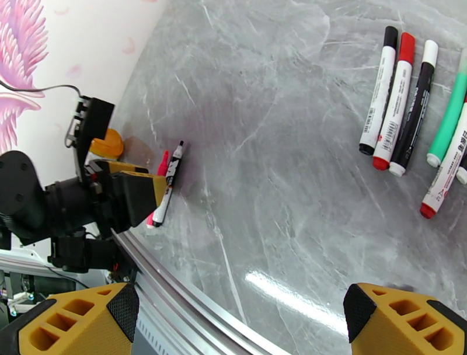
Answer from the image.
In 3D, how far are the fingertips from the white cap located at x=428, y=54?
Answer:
approximately 247 millimeters
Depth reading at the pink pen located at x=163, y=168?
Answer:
approximately 362 millimeters
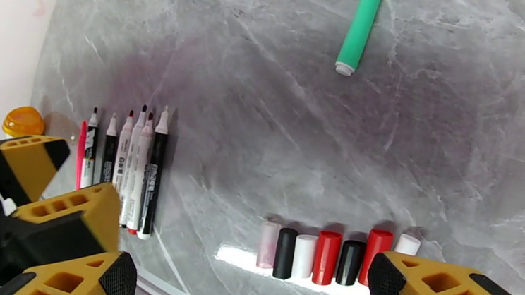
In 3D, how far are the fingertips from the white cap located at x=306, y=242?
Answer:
approximately 115 millimeters
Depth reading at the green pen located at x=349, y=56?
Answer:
approximately 196 millimeters
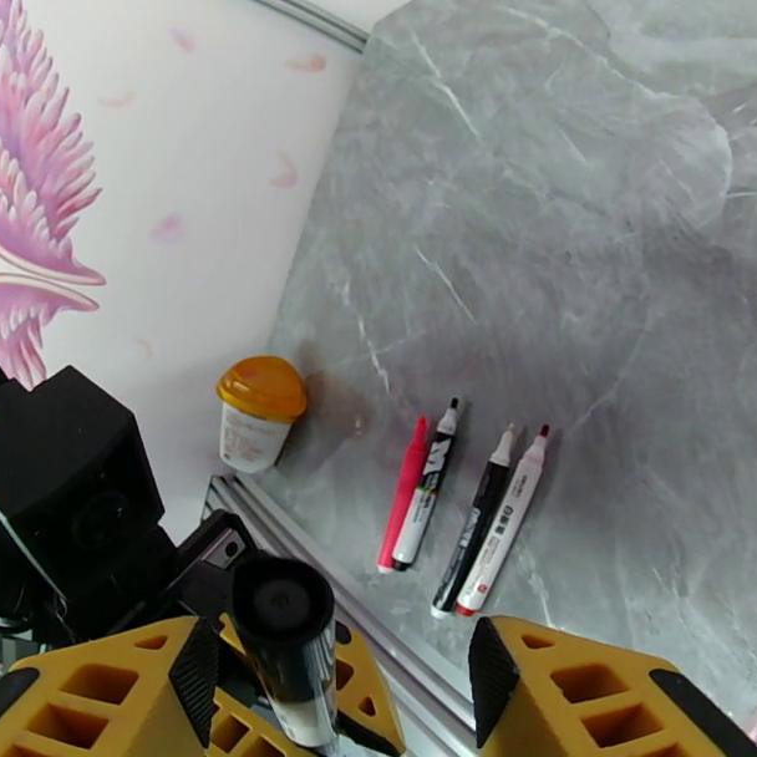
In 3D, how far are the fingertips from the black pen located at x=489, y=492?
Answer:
approximately 248 millimeters
